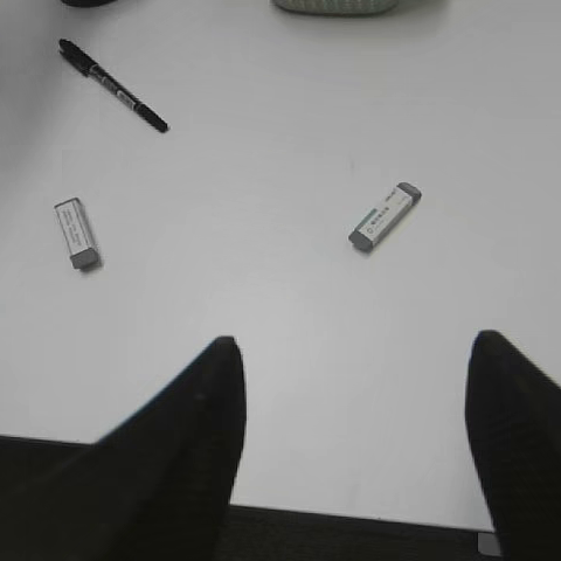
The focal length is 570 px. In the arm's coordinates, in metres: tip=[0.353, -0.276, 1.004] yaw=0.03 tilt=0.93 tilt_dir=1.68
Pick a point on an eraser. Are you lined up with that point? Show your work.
Eraser: pixel (84, 254)
Spot straight below the gripper: (391, 497)
Error right in the picture ≈ -0.197 m
Error up in the picture ≈ 0.153 m
Picture right, in the arm's axes = (cos(yaw), sin(yaw)) = (cos(0.03), sin(0.03)) = (1.000, 0.030)
Picture up, in the arm's axes = (-sin(yaw), cos(yaw)) = (-0.030, 1.000)
Move = error right × picture right + error up × picture up = -0.197 × (1.000, 0.030) + 0.153 × (-0.030, 1.000) = (-0.202, 0.147) m
Target = tip + move = (0.353, -0.276) + (-0.202, 0.147) = (0.151, -0.129) m
Distance to move = √((-0.202)² + 0.147²) = 0.250 m
Lined up (within 0.02 m)? 0.250 ≥ 0.02, so no
